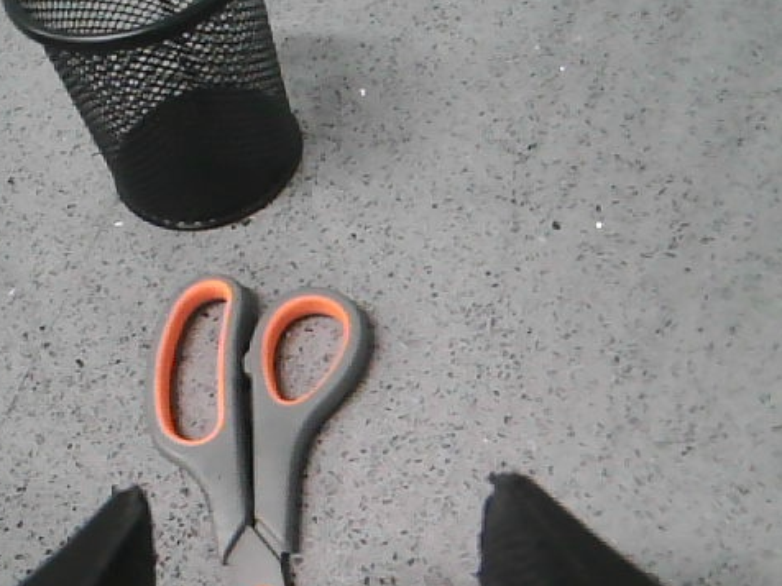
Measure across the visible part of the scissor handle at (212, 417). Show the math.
Real size ~ 3.3 cm
Edges: (152, 416), (247, 419)
Apparent size = sqrt((247 - 152)**2 + (419 - 416)**2) = 95 px
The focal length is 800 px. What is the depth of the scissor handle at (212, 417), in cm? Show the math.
Depth = focal length * real size / apparent size = 800 * 3.3 / 95 = 27.8 cm
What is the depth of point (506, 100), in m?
0.338
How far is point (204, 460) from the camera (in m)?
0.258
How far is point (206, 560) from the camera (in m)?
0.250
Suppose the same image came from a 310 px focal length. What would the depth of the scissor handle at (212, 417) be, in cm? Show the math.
Depth = focal length * real size / apparent size = 310 * 3.3 / 95 = 10.8 cm
